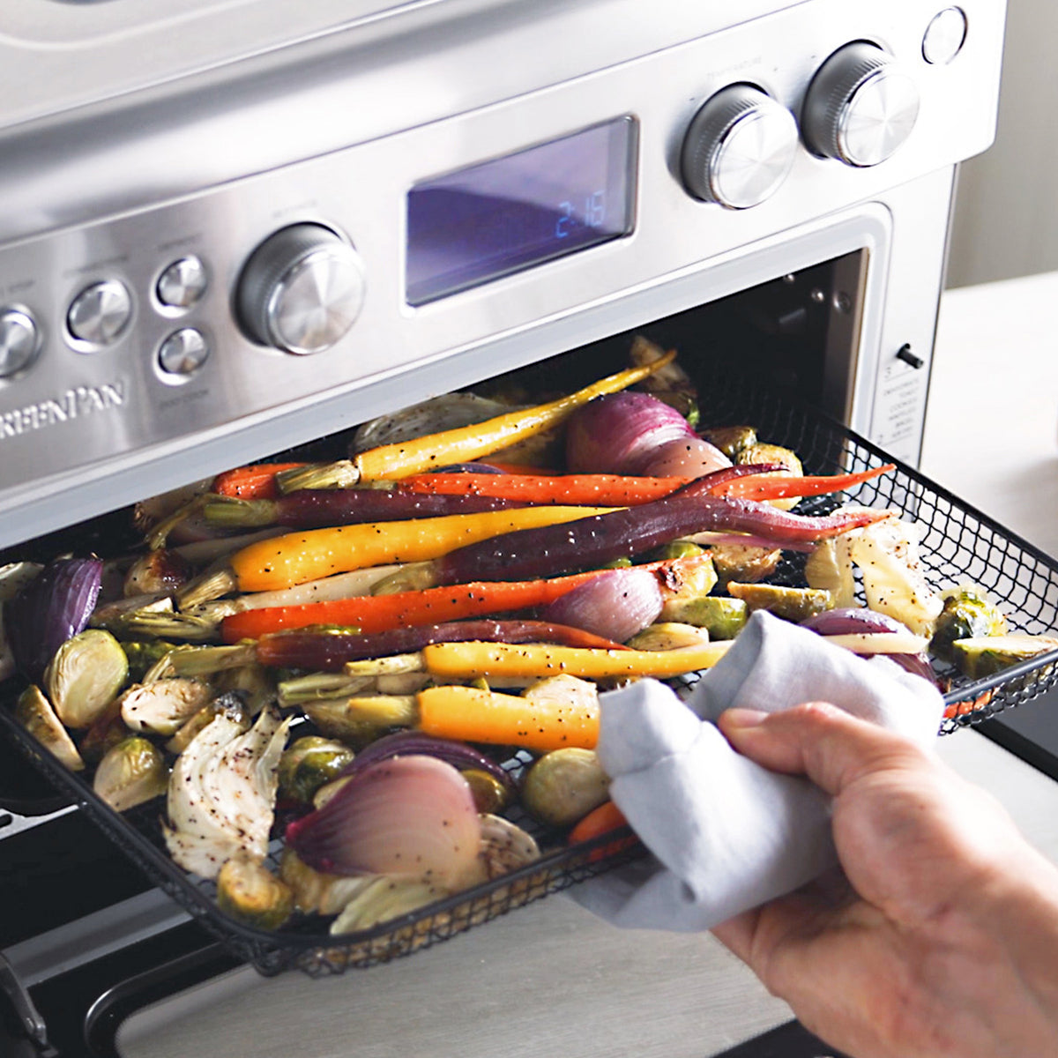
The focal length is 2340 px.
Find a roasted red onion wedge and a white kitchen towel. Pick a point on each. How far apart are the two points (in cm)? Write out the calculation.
Roasted red onion wedge: pixel (395, 823), depth ≈ 70.5 cm
White kitchen towel: pixel (723, 789), depth ≈ 69.0 cm
Offset across the image ≈ 9.8 cm
Depth offset = 70.5 - 69.0 = 1.5 cm
Total distance = sqrt(offset across the image^2 + depth offset^2) = sqrt(9.8^2 + 1.5^2) = 9.9 cm
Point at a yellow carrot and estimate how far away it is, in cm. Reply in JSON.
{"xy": [379, 545], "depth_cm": 85.0}
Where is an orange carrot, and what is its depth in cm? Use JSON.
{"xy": [402, 607], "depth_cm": 81.9}
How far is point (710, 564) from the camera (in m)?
0.846
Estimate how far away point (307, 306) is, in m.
0.725
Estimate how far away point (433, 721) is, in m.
0.756
